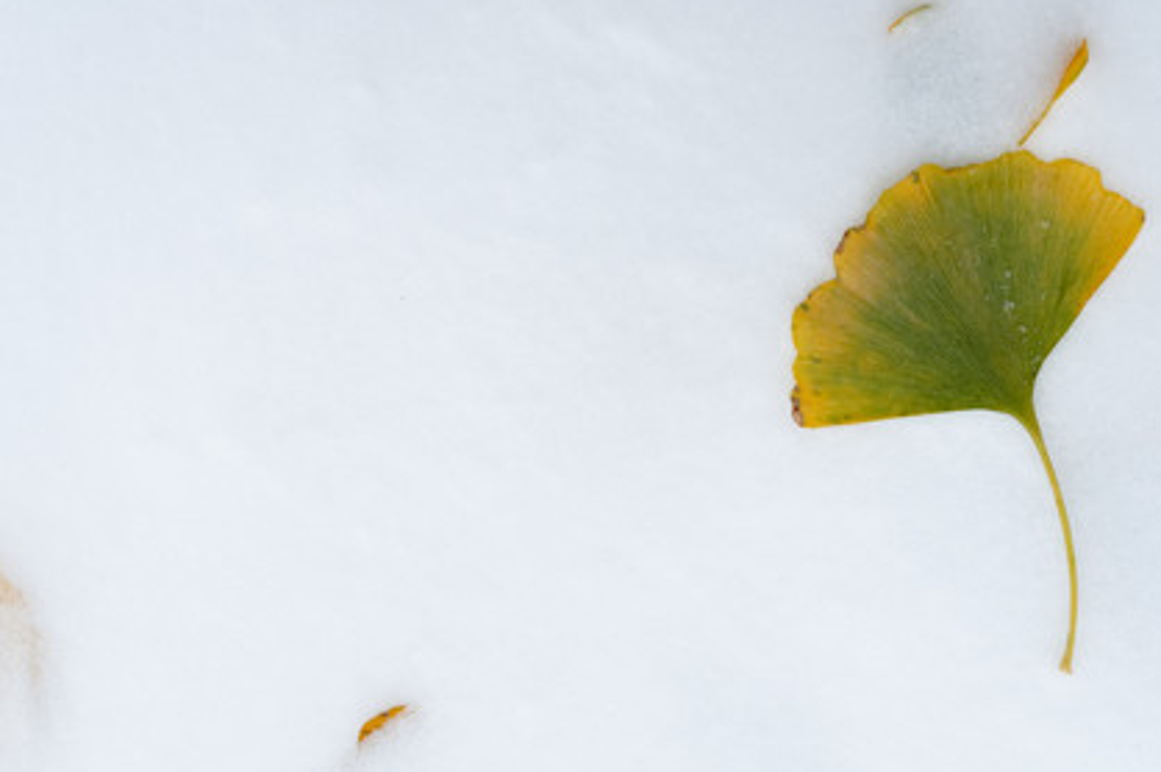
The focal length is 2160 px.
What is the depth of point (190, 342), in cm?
35.7
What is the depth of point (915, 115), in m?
0.351
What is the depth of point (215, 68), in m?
0.353
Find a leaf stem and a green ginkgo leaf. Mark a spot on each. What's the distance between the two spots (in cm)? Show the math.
Leaf stem: at (1067, 540), depth: about 34.9 cm
Green ginkgo leaf: at (959, 301), depth: about 34.2 cm
Gap in the image plane: about 4.2 cm
Depth gap = 34.9 - 34.2 = 0.7 cm
Straight-line distance = sqrt(gap in the image plane^2 + depth gap^2) = sqrt(4.2^2 + 0.7^2) = 4.3 cm
